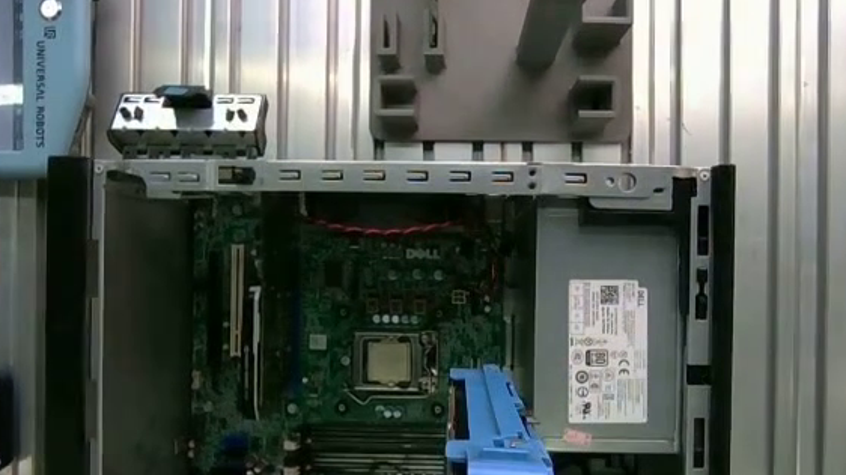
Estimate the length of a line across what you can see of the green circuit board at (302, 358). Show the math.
Real span ≈ 24.0 cm
Edge pixels: (193, 357), (501, 361)
Apparent span = √((501 - 193)² + (361 - 357)²) = 308 px
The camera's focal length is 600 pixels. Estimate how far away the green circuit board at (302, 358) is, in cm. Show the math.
Distance from the camera = focal length · real span / apparent span = 600 · 24.0 / 308 = 46.8 cm
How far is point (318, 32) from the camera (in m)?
0.480
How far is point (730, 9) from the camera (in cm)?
47.8
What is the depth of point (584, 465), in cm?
46.3
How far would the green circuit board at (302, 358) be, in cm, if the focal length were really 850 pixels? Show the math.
Distance from the camera = focal length · real span / apparent span = 850 · 24.0 / 308 = 66.2 cm
